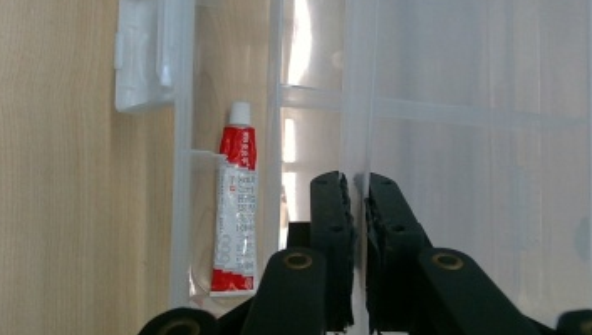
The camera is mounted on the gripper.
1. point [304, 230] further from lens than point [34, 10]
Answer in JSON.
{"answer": false}
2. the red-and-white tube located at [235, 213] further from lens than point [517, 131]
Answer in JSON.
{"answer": true}
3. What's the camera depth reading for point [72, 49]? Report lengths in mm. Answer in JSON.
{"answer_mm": 249}
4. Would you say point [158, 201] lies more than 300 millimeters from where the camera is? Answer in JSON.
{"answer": false}
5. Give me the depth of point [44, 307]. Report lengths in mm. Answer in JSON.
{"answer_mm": 230}
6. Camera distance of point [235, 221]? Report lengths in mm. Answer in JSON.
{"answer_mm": 252}
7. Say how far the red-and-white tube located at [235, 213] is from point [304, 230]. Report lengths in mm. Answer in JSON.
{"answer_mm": 168}
